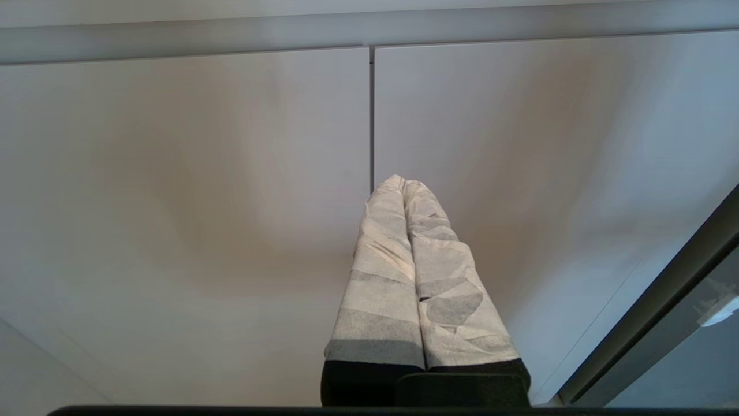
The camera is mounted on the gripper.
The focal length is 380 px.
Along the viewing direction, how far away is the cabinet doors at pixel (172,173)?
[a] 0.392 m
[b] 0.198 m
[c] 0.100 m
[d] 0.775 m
[a]
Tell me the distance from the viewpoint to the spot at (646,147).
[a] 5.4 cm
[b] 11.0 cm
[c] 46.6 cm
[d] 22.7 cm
[c]
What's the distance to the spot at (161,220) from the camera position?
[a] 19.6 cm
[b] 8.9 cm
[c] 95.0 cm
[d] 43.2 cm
[d]
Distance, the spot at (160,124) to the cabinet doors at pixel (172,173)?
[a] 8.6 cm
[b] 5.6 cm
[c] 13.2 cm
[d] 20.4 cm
[b]
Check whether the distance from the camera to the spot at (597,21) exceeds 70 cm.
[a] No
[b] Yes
[a]
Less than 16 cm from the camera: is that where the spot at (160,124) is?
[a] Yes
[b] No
[b]
